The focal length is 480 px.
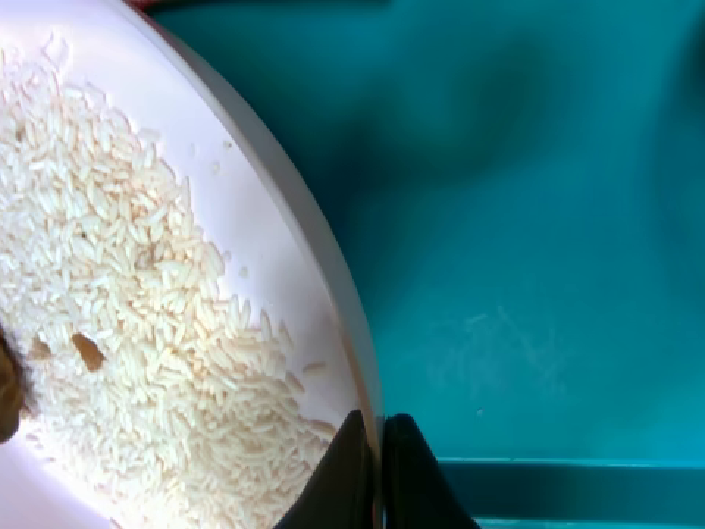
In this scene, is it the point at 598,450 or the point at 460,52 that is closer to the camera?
the point at 460,52

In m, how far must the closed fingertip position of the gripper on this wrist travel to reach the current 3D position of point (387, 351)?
0.063

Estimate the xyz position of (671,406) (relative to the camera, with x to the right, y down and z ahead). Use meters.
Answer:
(0.097, 0.043, 0.137)

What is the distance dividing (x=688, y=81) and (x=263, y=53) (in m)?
0.109

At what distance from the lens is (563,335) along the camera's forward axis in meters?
0.139

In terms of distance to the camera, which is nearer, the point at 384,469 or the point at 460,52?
the point at 384,469

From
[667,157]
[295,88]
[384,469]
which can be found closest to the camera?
[384,469]

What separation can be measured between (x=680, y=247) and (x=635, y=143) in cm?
3.1

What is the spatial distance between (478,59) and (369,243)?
0.194ft

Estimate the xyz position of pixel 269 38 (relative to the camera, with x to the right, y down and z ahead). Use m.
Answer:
(-0.023, -0.062, 0.132)

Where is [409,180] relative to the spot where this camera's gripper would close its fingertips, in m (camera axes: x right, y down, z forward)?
(0.011, -0.058, 0.040)

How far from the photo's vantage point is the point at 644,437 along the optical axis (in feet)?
0.471

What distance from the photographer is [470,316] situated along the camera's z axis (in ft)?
0.476

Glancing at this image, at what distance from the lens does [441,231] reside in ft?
0.453

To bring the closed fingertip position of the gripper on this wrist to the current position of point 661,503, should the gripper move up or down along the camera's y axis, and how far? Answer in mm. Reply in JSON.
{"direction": "down", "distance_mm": 40}

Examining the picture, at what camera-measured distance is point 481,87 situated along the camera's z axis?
122mm

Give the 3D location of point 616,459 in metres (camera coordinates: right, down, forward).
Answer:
(0.086, 0.063, 0.149)

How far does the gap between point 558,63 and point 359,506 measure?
109mm

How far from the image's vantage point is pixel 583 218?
126 millimetres

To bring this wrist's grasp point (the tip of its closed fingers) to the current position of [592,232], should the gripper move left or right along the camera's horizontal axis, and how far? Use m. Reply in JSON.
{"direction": "right", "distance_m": 0.061}

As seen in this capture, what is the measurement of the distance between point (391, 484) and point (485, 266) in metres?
0.084

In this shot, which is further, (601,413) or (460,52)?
(601,413)

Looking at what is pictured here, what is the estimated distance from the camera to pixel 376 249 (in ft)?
0.477

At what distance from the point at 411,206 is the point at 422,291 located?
27mm

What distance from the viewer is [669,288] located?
0.413 ft

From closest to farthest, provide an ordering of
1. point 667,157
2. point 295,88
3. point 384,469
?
point 384,469 < point 667,157 < point 295,88

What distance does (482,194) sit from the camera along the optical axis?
0.430ft
